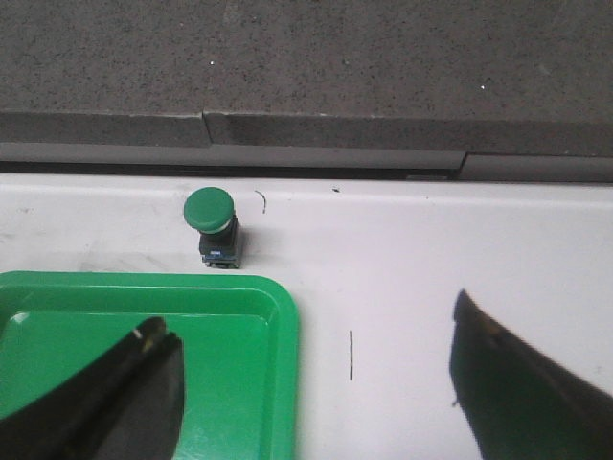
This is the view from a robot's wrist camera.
Operator: The green button less wide than 3 in?
Robot: Yes
Operator: What's the range from the camera to the green tray?
Robot: 15.0 in
Operator: The green button — depth?
Robot: 13.9 in
